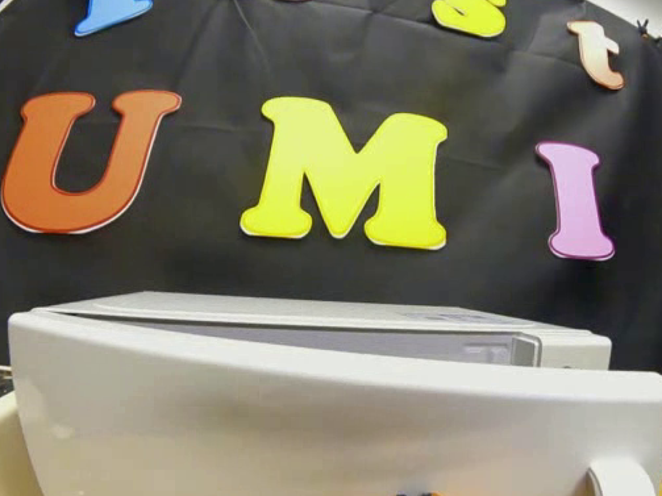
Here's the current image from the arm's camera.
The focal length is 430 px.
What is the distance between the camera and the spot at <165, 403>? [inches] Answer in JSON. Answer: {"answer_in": 5.0}
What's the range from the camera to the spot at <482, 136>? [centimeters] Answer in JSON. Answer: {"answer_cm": 76.1}
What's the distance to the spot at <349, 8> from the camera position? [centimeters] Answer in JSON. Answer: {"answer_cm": 75.7}
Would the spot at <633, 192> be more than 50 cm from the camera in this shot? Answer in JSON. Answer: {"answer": true}
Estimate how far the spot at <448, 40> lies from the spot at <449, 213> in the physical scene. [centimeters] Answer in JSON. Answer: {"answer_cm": 46.6}
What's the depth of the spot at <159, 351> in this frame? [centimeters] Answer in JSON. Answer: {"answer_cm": 13.1}
